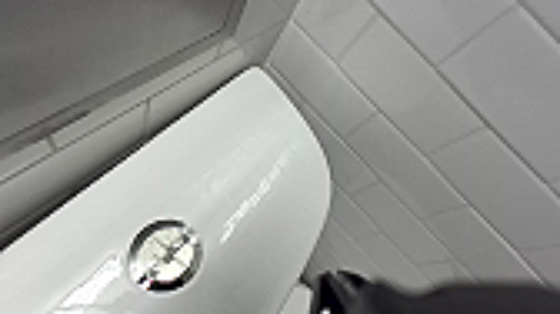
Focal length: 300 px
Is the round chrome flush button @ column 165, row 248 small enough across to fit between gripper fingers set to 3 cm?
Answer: no
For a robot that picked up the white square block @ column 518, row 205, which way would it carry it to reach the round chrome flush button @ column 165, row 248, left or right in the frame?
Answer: left
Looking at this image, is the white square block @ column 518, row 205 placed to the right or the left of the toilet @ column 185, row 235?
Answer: right
